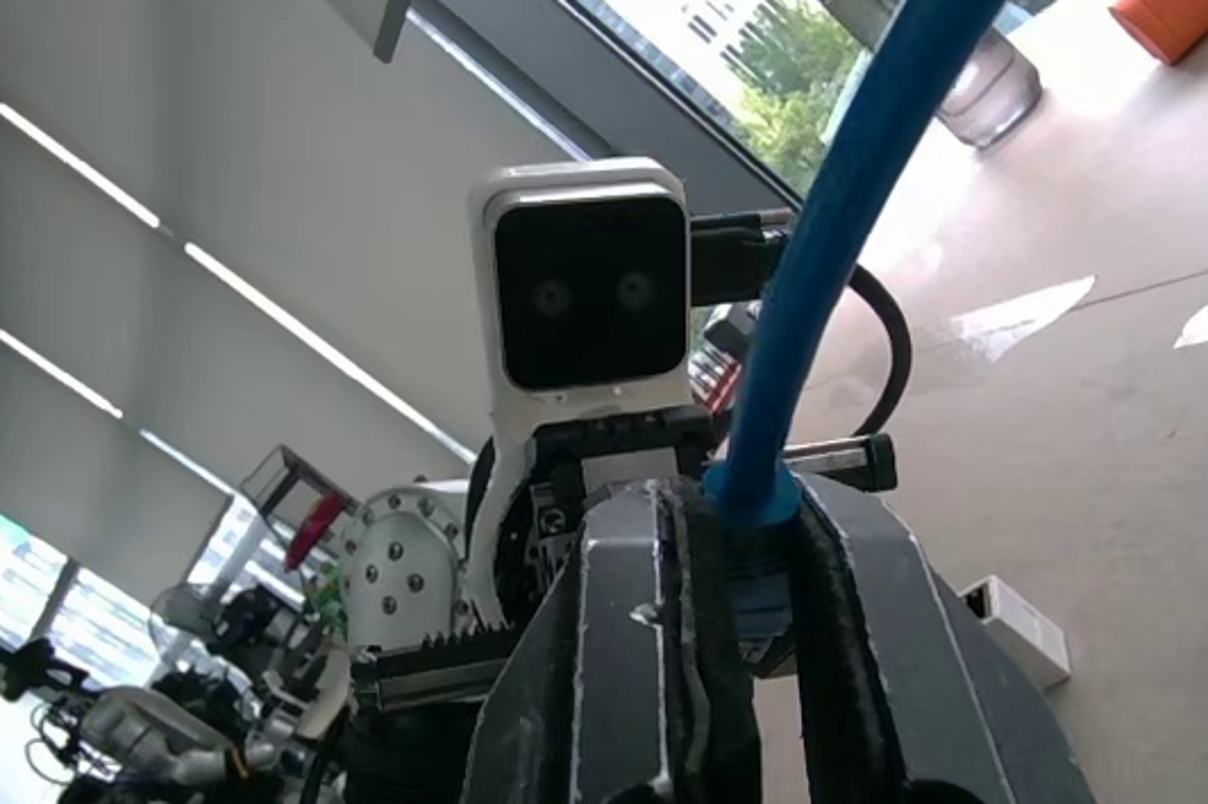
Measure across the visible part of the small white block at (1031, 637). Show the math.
Actual size ≈ 4.1 cm
Opposite edges: (980, 579), (1067, 678)
Size in the image = sqrt((1067 - 980)^2 + (678 - 579)^2) = 132 px
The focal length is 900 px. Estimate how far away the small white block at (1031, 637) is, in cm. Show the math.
Distance from the camera = focal length * actual size / size in the image = 900 * 4.1 / 132 = 28.0 cm
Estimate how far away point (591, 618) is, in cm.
6.9
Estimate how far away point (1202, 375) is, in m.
0.32
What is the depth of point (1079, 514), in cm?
33.1
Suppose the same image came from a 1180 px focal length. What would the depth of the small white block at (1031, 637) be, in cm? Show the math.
Distance from the camera = focal length * actual size / size in the image = 1180 * 4.1 / 132 = 36.7 cm
